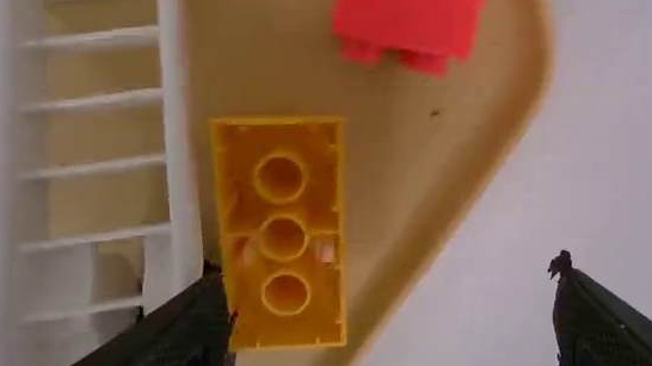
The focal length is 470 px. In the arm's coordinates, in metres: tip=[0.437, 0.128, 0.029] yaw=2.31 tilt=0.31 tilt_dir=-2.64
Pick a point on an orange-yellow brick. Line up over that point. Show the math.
Orange-yellow brick: pixel (283, 231)
Where the gripper would land: (379, 213)
Error right in the picture: about -0.026 m
Error up in the picture: about 0.002 m
Picture right, in the arm's axes = (cos(yaw), sin(yaw)) = (cos(2.31), sin(2.31)) = (-0.674, 0.739)
Picture up, in the arm's axes = (-sin(yaw), cos(yaw)) = (-0.739, -0.674)
Move = error right * picture right + error up * picture up = -0.026 * (-0.674, 0.739) + 0.002 * (-0.739, -0.674) = (0.016, -0.021) m
New position = tip + move = (0.437, 0.128) + (0.016, -0.021) = (0.453, 0.107) m
Length of the move = sqrt(0.016^2 + (-0.021)^2) = 0.026 m
Lined up already (within 0.02 m)? 0.026 >= 0.02, so no
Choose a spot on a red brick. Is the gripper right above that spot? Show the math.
Red brick: pixel (411, 4)
Where the gripper would land: (379, 213)
Error right in the picture: about 0.006 m
Error up in the picture: about 0.060 m
Picture right, in the arm's axes = (cos(yaw), sin(yaw)) = (cos(2.31), sin(2.31)) = (-0.674, 0.739)
Picture up, in the arm's axes = (-sin(yaw), cos(yaw)) = (-0.739, -0.674)
Move = error right * picture right + error up * picture up = 0.006 * (-0.674, 0.739) + 0.060 * (-0.739, -0.674) = (-0.048, -0.036) m
New position = tip + move = (0.437, 0.128) + (-0.048, -0.036) = (0.389, 0.092) m
Length of the move = sqrt((-0.048)^2 + (-0.036)^2) = 0.060 m
Lined up (within 0.02 m)? 0.060 >= 0.02, so no
